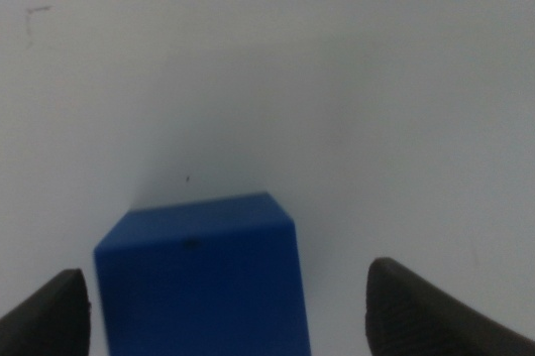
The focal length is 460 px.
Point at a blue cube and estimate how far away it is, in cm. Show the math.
Position in the image: (201, 277)
Edge pixels: (101, 301), (300, 276)
Span in pixels = √((300 - 101)² + (301 - 276)²) = 201 px
Actual span ≈ 5.7 cm
Distance = focal length · actual span / span in pixels = 460 · 5.7 / 201 = 13.0 cm
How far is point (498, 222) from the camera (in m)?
0.173
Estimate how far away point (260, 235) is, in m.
0.132
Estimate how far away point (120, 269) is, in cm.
12.9
